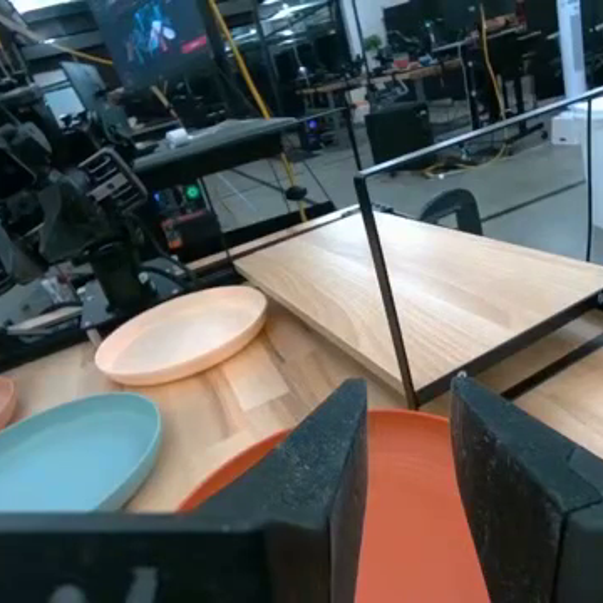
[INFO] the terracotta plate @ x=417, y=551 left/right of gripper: right
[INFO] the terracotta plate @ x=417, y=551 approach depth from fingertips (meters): 0.116
